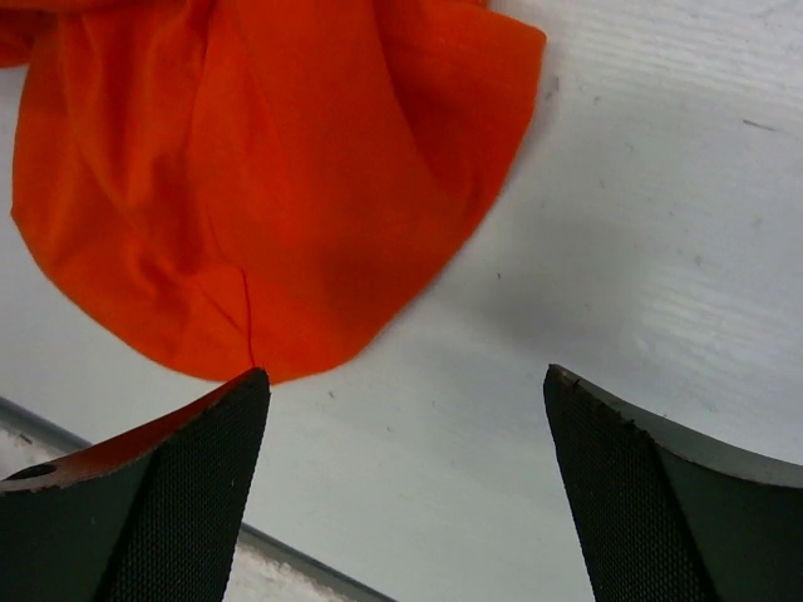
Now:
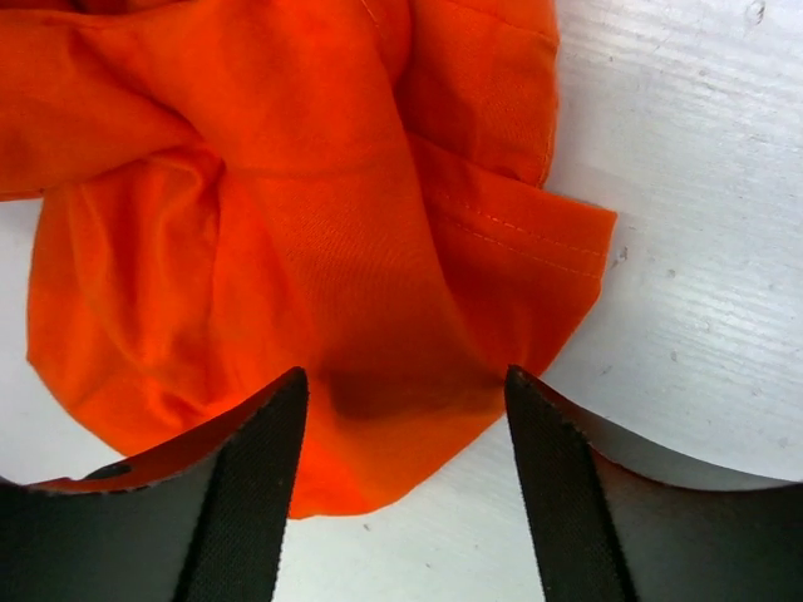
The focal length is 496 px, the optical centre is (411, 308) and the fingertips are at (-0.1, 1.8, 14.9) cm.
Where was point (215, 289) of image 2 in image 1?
[196, 122]
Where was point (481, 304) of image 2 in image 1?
[431, 129]
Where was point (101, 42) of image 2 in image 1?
out of view
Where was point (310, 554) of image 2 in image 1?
[280, 427]
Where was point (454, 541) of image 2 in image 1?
[413, 398]
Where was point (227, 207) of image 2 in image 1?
[214, 42]
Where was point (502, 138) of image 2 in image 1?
out of view
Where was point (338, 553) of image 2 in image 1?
[305, 425]
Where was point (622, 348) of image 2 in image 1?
[558, 180]
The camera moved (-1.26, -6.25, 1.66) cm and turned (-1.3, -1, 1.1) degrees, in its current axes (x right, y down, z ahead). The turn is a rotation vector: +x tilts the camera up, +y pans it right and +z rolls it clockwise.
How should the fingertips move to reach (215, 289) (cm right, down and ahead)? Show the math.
Same point in image 1: (196, 122)
Lens distortion: small
Corrected for the turn = (196, 122) rotated by (1.3, 1, -1.1) degrees = (201, 115)
Parallax in y = 115 - 289 = -174 px
Pixels from centre = 115 - 308 = -193 px
Depth = (focal length · move down - pixels from centre · move ahead) / parallax = (496 · (-6.25) - (-193) · 1.66) / (-174) = (-3100 - (-320.38)) / (-174) = -2779.62 / (-174) = 16.0 cm
Right of the camera = (x - centre x) · depth / focal length = (215 - 411) · 16.0 / 496 = -6.3 cm
Down from the camera = (y - centre y) · depth / focal length = (289 - 308) · 16.0 / 496 = -0.6 cm
Offset = (right, down, depth) - fingertips = (-6.3, -0.6, 16.0) - (-0.1, 1.8, 14.9) = (-6.2, -2.4, 1.1) cm
If I closed now, would that point be between the fingertips? no
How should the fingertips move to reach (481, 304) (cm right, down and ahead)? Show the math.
Same point in image 1: (431, 129)
Lens distortion: small
Corrected for the turn = (431, 129) rotated by (1.3, 1, -1.1) degrees = (436, 116)
Parallax in y = 116 - 304 = -188 px
Pixels from centre = 116 - 308 = -192 px
Depth = (focal length · move down - pixels from centre · move ahead) / parallax = (496 · (-6.25) - (-192) · 1.66) / (-188) = (-3100 - (-318.72)) / (-188) = -2781.28 / (-188) = 14.8 cm
Right of the camera = (x - centre x) · depth / focal length = (481 - 411) · 14.8 / 496 = 2.1 cm
Down from the camera = (y - centre y) · depth / focal length = (304 - 308) · 14.8 / 496 = -0.1 cm
Offset = (right, down, depth) - fingertips = (2.1, -0.1, 14.8) - (-0.1, 1.8, 14.9) = (2.2, -1.9, -0.1) cm
If I closed now, would that point be between the fingertips? maybe
